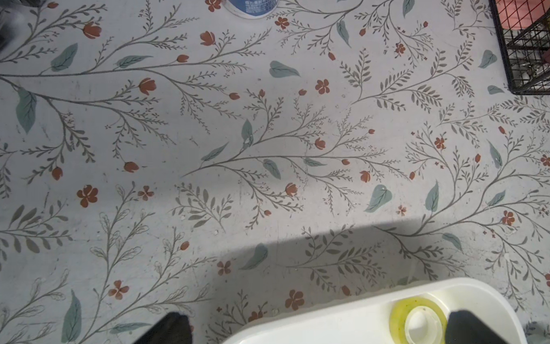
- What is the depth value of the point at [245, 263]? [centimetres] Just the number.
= 25
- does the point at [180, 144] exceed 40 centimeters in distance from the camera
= No.
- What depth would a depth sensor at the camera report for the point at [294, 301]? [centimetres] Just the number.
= 25
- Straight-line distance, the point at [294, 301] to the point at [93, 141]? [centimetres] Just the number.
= 22
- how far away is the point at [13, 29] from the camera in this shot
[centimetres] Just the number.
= 29
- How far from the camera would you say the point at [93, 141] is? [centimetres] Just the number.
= 27
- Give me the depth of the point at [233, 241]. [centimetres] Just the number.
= 26
